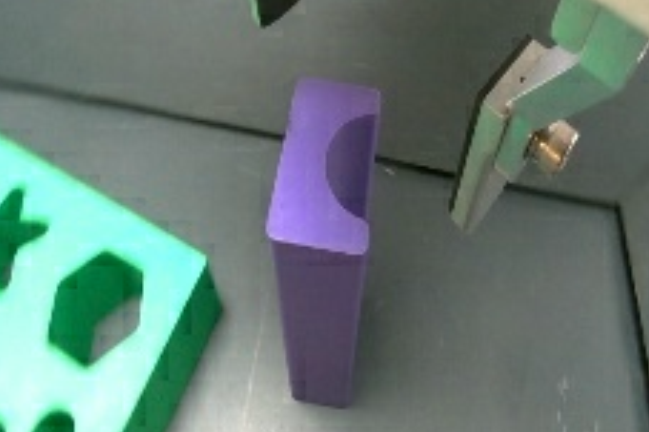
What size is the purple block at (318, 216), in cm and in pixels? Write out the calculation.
True size ≈ 15.2 cm
Edges: (304, 400), (330, 80)
Size in the image = sqrt((330 - 304)^2 + (400 - 80)^2) = 321 px
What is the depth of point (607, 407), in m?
0.277
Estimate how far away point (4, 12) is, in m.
0.363
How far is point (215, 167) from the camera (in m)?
0.349
